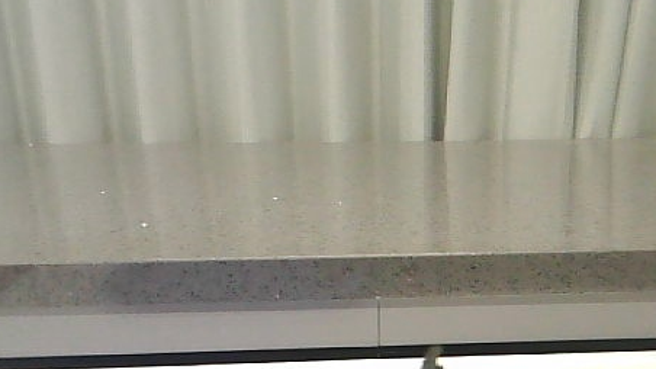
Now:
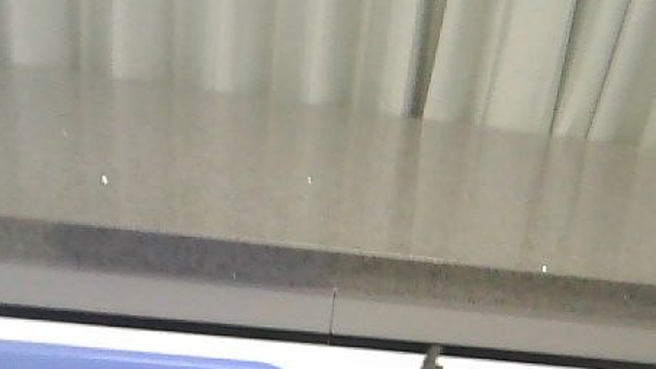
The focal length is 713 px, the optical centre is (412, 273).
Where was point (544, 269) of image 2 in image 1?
[586, 249]
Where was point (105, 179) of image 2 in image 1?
[144, 224]
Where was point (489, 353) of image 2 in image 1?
[543, 344]
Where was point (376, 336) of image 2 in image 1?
[425, 339]
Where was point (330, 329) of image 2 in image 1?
[378, 341]
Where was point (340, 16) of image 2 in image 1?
[351, 55]
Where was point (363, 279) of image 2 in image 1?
[405, 282]
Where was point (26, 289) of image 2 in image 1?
[81, 335]
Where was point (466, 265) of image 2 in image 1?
[506, 254]
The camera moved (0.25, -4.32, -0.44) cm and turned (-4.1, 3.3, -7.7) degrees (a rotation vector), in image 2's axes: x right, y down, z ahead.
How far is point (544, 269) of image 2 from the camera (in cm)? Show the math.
In image 1: (586, 249)
Lens distortion: small
Corrected for the turn = (586, 249) rotated by (4.1, -3.3, 7.7) degrees = (549, 219)
Parallax in y = 219 − 269 = -50 px
Pixels from centre = 219 − 273 = -54 px
Depth = (focal length × move down − pixels from centre × move ahead) ÷ parallax = (713 × (-4.32) − (-54) × (-0.44)) ÷ (-50) = (-3080.16 − 23.76) ÷ (-50) = -3103.92 ÷ (-50) = 62.1 cm
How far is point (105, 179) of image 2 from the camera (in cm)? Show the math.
In image 1: (144, 224)
Lens distortion: small
Corrected for the turn = (144, 224) rotated by (4.1, -3.3, 7.7) degrees = (106, 131)
Parallax in y = 131 − 179 = -48 px
Pixels from centre = 131 − 273 = -142 px
Depth = (focal length × move down − pixels from centre × move ahead) ÷ parallax = (713 × (-4.32) − (-142) × (-0.44)) ÷ (-48) = (-3080.16 − 62.48) ÷ (-48) = -3142.64 ÷ (-48) = 65.5 cm
